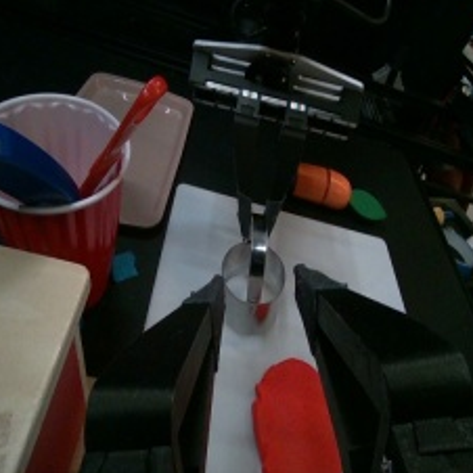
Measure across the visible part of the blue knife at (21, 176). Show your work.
Actual size ≈ 2.7 cm
Edges: (12, 194), (38, 147)
Size in the image = √((38 - 12)² + (194 - 147)²) = 54 px
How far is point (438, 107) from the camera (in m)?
0.718
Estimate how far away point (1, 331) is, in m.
0.138
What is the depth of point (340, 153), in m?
0.511
